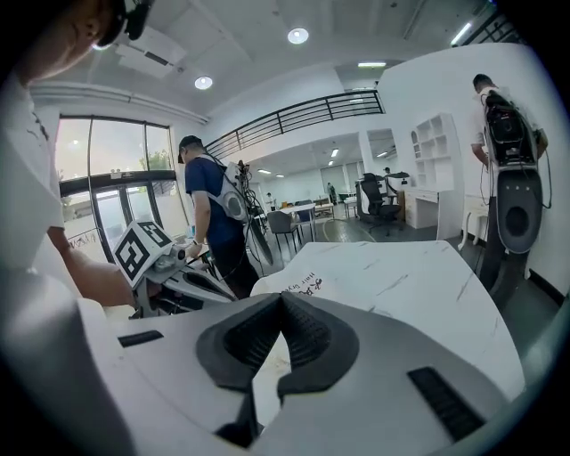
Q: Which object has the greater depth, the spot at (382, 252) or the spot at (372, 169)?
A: The spot at (372, 169) lies farther out.
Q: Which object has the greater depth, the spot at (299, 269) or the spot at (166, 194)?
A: The spot at (166, 194) lies farther out.
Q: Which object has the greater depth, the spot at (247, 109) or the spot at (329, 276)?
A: The spot at (247, 109) lies farther out.
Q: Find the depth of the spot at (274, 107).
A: That's 3.43 m.
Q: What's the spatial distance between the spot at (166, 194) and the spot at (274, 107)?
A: I get 4.37 m.
